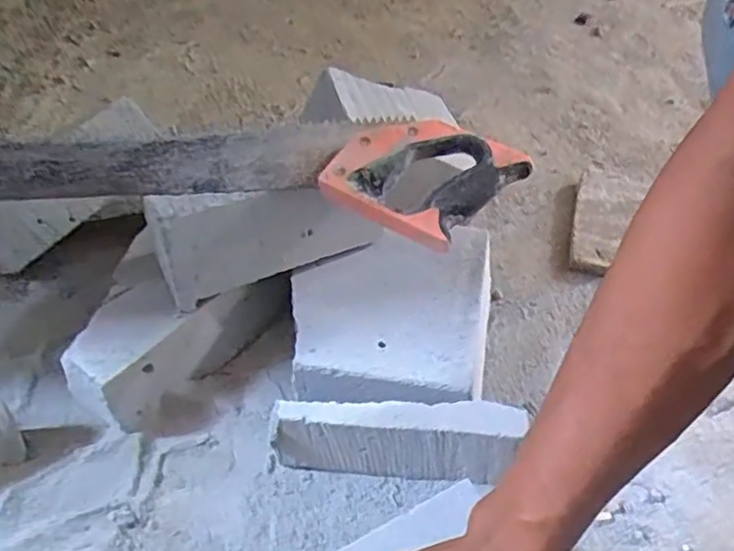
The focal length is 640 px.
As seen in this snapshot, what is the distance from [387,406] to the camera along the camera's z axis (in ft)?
1.639

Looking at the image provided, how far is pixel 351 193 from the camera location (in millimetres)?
520

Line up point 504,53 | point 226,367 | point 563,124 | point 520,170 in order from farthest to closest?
point 504,53
point 563,124
point 226,367
point 520,170

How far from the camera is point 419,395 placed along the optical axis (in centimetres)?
51.3

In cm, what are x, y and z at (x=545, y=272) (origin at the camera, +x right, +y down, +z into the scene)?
(20.1, -0.4, 70.4)

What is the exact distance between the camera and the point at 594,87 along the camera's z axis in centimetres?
98.6

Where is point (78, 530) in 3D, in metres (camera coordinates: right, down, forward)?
(-0.218, 0.194, 0.513)

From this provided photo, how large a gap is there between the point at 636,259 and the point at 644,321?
31 mm

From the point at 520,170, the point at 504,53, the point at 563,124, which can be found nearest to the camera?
the point at 520,170

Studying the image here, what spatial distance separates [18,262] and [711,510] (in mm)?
664

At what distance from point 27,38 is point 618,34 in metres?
0.976

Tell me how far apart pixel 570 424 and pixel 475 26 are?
0.982 m

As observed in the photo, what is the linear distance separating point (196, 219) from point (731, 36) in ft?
1.315

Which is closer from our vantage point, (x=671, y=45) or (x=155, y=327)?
(x=155, y=327)

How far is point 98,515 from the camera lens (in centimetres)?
52.1

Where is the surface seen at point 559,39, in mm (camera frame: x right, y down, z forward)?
(337, -414, 1091)

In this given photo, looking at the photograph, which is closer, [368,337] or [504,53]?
[368,337]

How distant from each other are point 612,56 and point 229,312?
2.693ft

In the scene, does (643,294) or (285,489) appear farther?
(285,489)

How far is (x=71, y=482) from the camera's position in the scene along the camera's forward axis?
1.777 ft

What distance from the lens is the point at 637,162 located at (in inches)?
33.55

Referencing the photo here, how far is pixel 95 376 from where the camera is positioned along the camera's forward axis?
0.531 metres

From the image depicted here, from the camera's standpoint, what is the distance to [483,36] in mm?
1114
